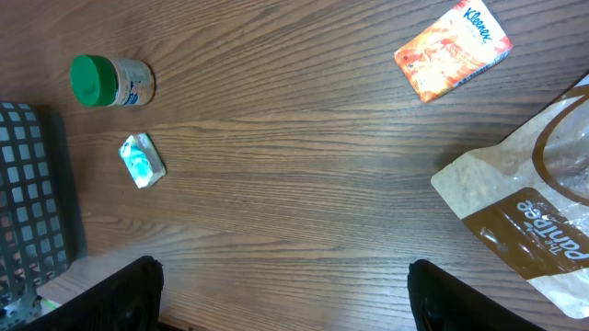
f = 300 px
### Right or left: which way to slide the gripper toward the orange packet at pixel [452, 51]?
right

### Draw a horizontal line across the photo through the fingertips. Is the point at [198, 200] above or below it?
above

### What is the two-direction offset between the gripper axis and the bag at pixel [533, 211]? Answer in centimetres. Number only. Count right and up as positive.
17.6, -5.0

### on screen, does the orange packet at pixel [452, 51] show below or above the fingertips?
above

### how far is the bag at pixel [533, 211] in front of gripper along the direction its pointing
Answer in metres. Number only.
0.112

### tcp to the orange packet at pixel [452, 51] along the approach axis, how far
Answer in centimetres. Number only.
18.6

